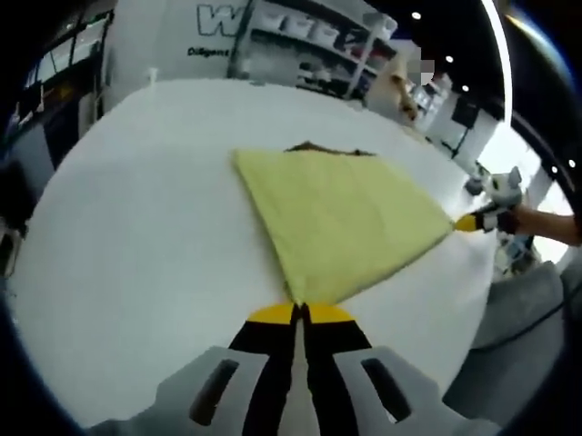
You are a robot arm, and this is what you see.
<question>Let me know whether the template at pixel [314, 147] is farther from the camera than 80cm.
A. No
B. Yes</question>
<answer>A</answer>
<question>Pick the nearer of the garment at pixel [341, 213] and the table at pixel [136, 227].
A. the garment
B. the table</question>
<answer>B</answer>
